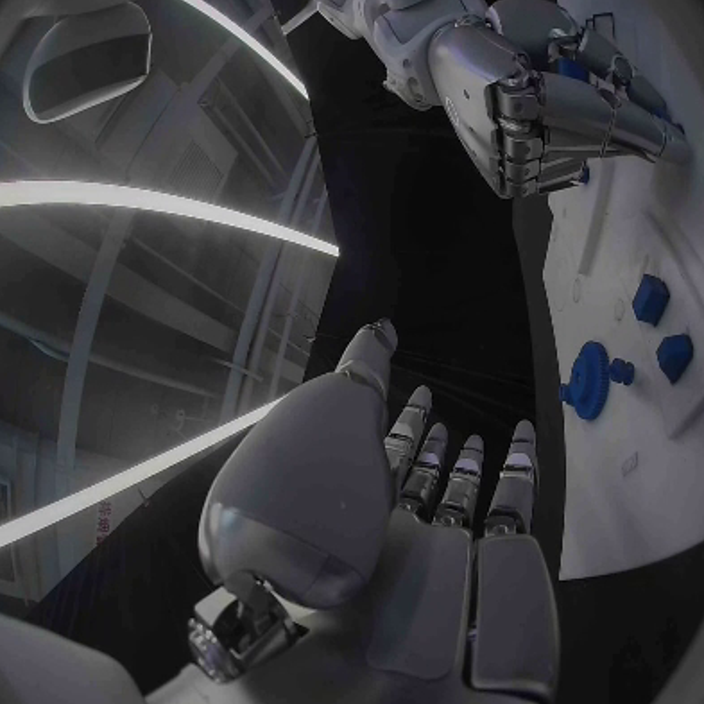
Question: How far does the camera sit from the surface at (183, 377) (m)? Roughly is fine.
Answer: 2.0

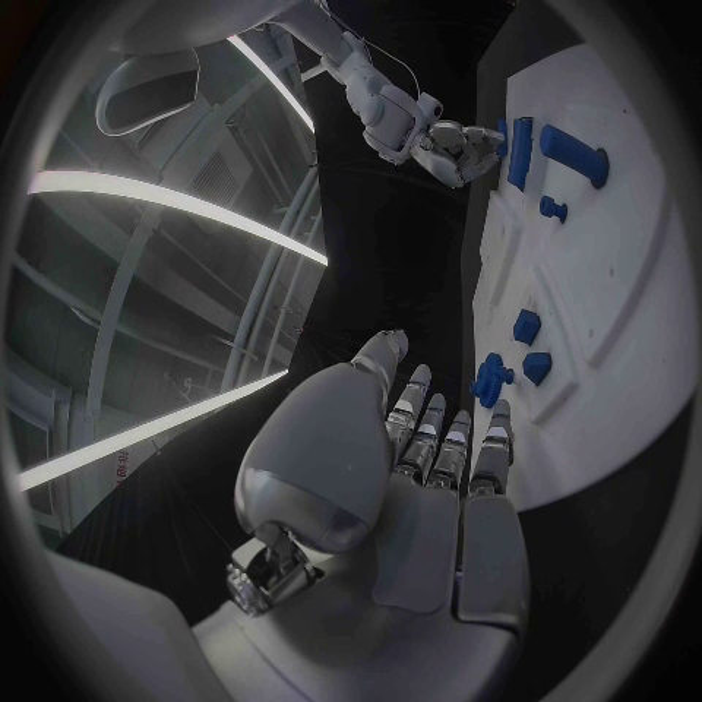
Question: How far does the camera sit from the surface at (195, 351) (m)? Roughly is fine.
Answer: 1.8

